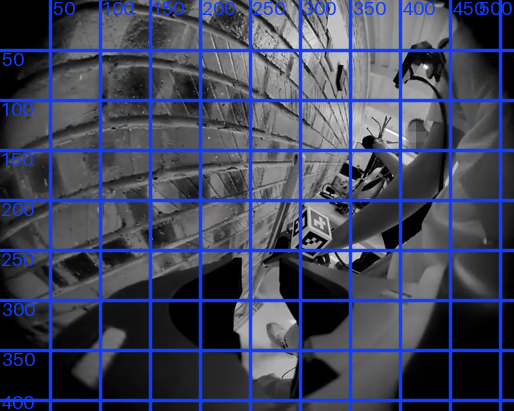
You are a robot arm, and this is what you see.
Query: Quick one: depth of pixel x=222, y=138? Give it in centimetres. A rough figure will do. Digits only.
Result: 15
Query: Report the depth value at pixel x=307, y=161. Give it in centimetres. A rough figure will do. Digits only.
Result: 45
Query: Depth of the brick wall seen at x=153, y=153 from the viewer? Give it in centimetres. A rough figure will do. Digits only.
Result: 10
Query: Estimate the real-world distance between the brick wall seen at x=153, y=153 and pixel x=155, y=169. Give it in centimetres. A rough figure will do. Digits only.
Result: 2
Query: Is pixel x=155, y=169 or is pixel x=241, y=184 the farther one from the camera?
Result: pixel x=241, y=184
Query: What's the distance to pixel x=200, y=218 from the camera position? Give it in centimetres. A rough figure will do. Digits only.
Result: 20
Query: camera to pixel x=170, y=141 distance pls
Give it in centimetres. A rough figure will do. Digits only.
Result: 11
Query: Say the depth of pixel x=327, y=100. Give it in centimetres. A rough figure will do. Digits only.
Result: 32
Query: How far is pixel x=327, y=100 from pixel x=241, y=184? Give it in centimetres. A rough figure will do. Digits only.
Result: 44
